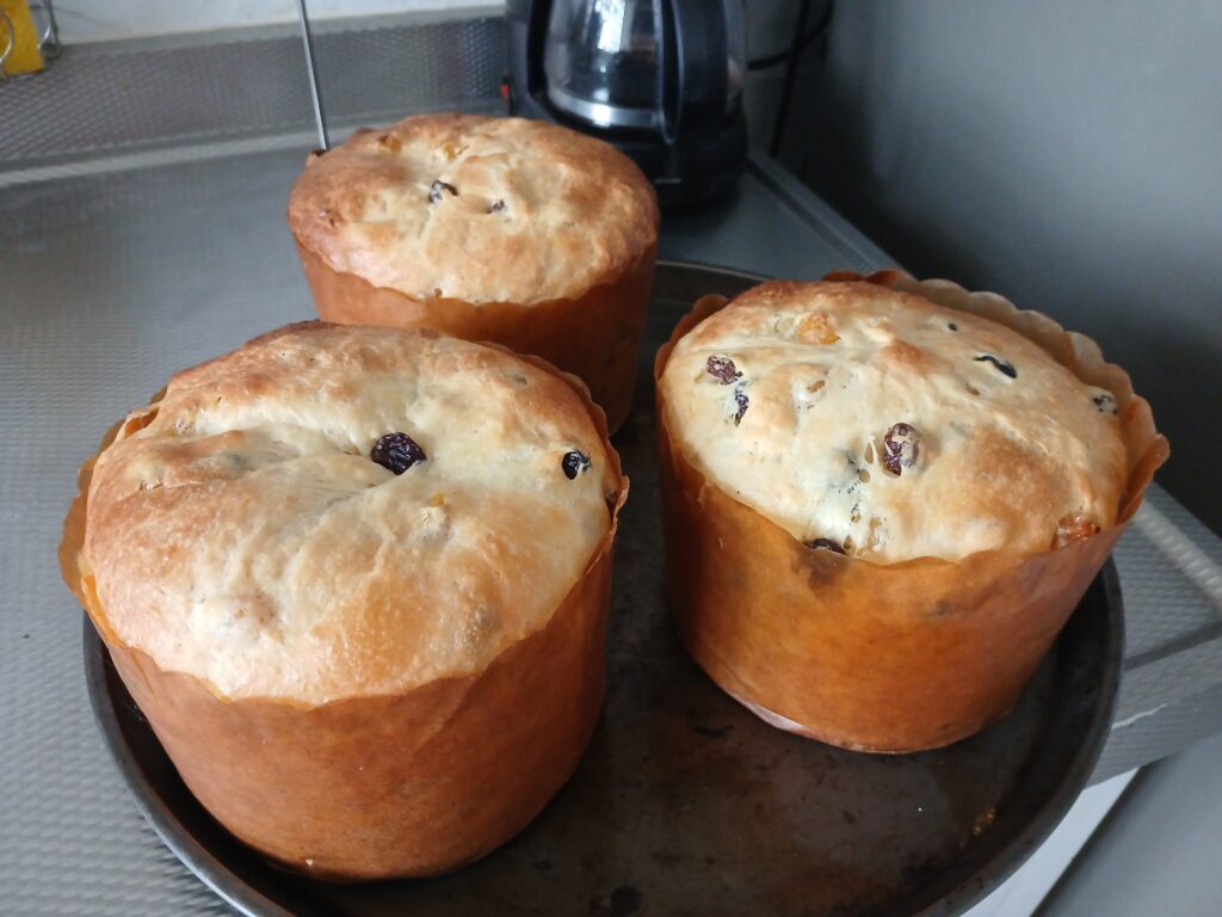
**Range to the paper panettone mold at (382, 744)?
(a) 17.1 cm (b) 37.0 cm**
b

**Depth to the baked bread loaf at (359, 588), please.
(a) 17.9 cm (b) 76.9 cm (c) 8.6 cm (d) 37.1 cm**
d

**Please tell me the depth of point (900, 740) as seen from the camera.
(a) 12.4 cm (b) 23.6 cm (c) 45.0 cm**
c

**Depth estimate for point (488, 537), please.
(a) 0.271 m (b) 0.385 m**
b

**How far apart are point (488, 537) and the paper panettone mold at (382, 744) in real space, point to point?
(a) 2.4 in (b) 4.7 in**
a

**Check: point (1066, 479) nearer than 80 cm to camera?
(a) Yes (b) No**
a

